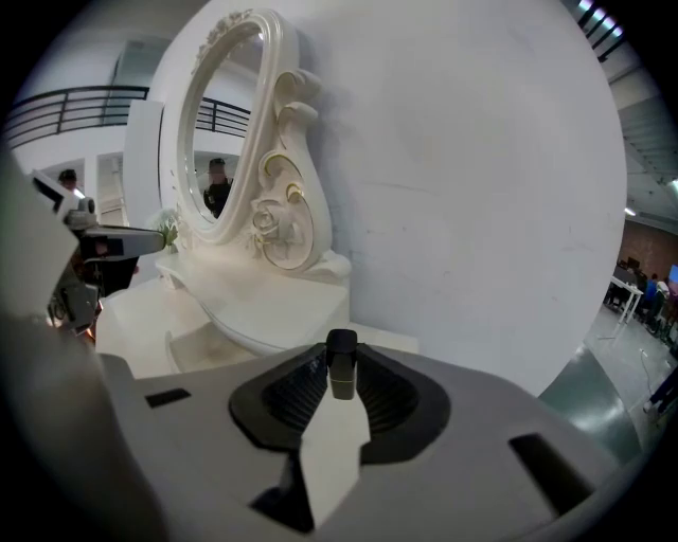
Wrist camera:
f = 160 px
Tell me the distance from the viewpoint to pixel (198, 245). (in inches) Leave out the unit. 16.2
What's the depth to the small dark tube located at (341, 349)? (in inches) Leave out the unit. 3.9
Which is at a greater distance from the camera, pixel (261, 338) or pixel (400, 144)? pixel (400, 144)
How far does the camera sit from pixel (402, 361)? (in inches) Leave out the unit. 3.0
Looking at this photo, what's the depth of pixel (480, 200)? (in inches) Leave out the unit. 6.4
